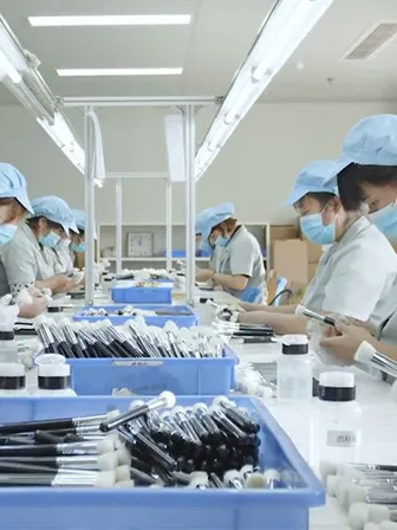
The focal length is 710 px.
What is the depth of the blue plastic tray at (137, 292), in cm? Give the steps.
Edge pixels: (110, 292), (172, 292)
True size ≈ 34.6 cm
Apparent size = 172 − 110 = 62 px
Depth = focal length × true size / apparent size = 710 × 34.6 / 62 = 396.2 cm
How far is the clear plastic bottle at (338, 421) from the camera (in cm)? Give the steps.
Edge pixels: (325, 371), (320, 473)
True size ≈ 19.1 cm
Apparent size = √((325 − 320)² + (473 − 371)²) = 102 px
Depth = focal length × true size / apparent size = 710 × 19.1 / 102 = 133.0 cm
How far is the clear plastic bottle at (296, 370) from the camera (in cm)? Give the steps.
Edge pixels: (296, 334), (294, 399)
True size ≈ 15.6 cm
Apparent size = √((296 − 294)² + (399 − 334)²) = 65 px
Depth = focal length × true size / apparent size = 710 × 15.6 / 65 = 170.4 cm
